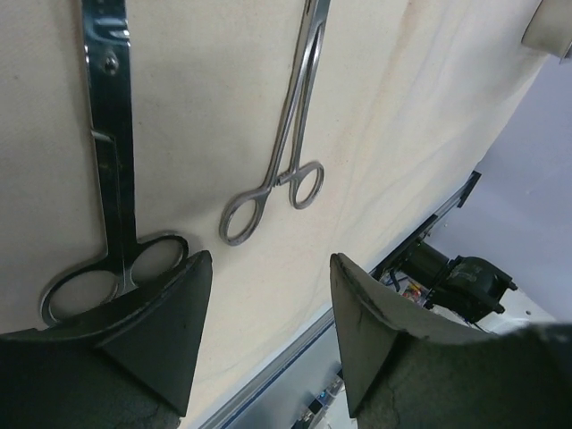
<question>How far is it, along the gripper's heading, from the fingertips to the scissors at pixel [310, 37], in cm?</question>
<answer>4.9</answer>
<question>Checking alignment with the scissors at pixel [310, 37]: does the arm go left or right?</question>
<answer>right</answer>
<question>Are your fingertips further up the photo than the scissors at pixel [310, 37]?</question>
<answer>no</answer>
